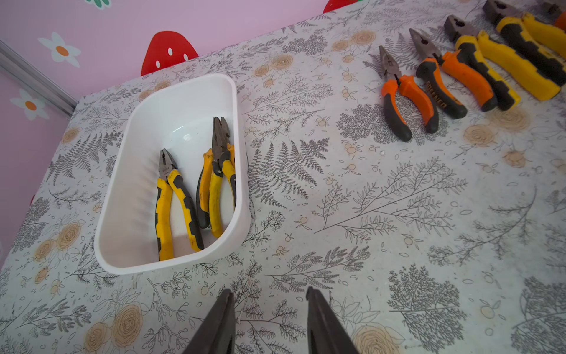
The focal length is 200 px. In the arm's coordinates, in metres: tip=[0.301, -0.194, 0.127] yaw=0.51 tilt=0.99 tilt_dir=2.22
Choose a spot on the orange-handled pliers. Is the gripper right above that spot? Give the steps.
Orange-handled pliers: at (399, 83)
Where the gripper would land: (300, 298)
Gap right in the picture ≈ 0.149 m
Gap up in the picture ≈ 0.236 m
Picture right, in the arm's axes = (cos(yaw), sin(yaw)) = (cos(0.51), sin(0.51)) = (0.873, 0.488)
Picture up, in the arm's axes = (-sin(yaw), cos(yaw)) = (-0.488, 0.873)
Move = gap right * picture right + gap up * picture up = 0.149 * (0.873, 0.488) + 0.236 * (-0.488, 0.873) = (0.015, 0.279) m
Target = tip + move = (0.301, -0.194) + (0.015, 0.279) = (0.316, 0.085) m
Distance to move = sqrt(0.015^2 + 0.279^2) = 0.279 m
Lined up (within 0.02 m)? 0.279 >= 0.02, so no
